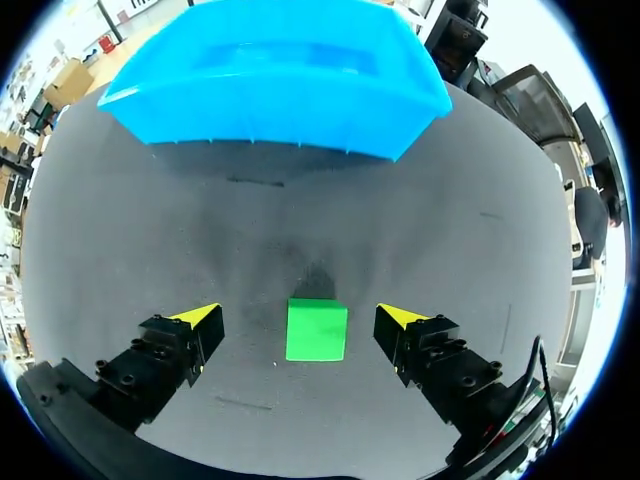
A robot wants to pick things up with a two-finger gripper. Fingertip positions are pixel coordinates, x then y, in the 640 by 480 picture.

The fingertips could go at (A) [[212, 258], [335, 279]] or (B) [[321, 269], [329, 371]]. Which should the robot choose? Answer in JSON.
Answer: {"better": "B", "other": "slips"}

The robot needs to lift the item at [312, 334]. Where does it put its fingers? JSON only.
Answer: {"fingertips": [[269, 322], [357, 322]]}

